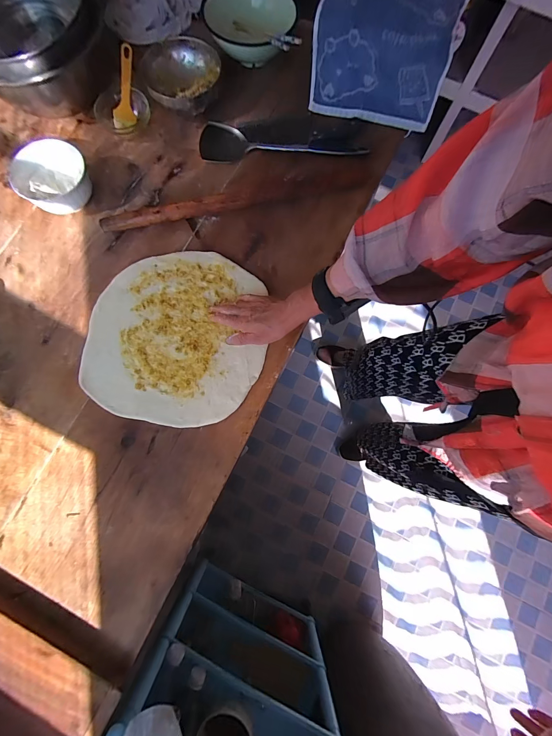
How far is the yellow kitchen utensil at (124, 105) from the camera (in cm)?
60.2
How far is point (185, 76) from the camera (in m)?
0.580
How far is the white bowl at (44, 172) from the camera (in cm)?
57.0
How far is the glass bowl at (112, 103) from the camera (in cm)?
61.4
